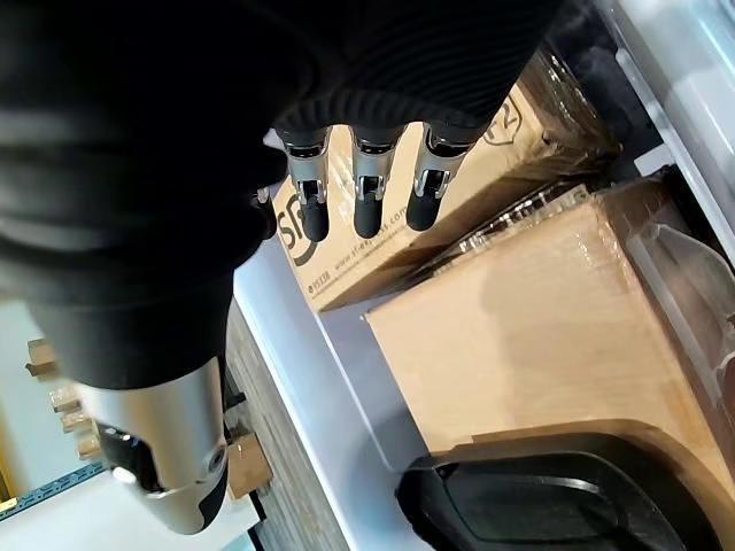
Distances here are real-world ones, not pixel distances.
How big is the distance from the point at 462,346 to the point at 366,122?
0.286 metres

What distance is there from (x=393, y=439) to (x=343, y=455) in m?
0.071

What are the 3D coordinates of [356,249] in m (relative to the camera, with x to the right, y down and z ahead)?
(0.006, -0.043, 0.357)

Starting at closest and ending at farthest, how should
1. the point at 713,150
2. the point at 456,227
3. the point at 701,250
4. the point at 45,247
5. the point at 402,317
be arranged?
the point at 45,247 → the point at 713,150 → the point at 701,250 → the point at 456,227 → the point at 402,317

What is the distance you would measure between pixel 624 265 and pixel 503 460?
0.588 ft

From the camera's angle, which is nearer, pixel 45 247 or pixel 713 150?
pixel 45 247

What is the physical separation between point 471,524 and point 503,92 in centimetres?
43.0

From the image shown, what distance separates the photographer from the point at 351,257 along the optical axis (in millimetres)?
364

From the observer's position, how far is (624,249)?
8.95 inches

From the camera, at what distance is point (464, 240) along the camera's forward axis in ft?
1.173

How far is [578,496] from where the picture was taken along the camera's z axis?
0.954ft

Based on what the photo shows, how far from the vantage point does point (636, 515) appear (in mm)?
262

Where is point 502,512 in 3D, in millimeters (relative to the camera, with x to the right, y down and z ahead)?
(146, 212, 351)

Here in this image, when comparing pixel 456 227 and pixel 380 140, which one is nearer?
pixel 380 140

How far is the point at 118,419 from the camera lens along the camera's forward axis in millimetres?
65

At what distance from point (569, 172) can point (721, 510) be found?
0.810 feet

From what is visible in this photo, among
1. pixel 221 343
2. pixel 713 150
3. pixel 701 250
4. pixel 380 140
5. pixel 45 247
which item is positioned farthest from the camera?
pixel 701 250

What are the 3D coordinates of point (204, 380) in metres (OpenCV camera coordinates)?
(-0.027, 0.016, 0.068)

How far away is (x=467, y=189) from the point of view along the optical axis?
0.250m

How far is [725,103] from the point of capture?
13.9 cm

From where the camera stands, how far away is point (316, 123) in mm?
91

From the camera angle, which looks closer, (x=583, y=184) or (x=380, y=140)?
(x=380, y=140)

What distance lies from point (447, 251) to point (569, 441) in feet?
0.643
